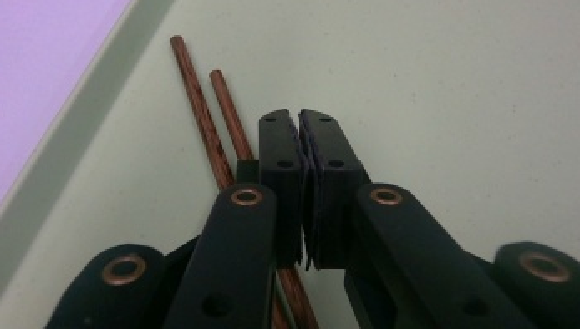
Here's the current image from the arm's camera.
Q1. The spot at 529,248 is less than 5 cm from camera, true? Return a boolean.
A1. False

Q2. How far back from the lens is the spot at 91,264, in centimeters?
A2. It's about 6.0 cm away.

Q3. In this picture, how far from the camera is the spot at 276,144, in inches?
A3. Roughly 3.6 in from the viewpoint.

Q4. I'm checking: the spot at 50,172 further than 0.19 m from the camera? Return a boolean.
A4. False

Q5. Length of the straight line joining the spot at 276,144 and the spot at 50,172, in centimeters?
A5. Around 7.7 cm.

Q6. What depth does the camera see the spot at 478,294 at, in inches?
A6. The depth is 2.1 in.

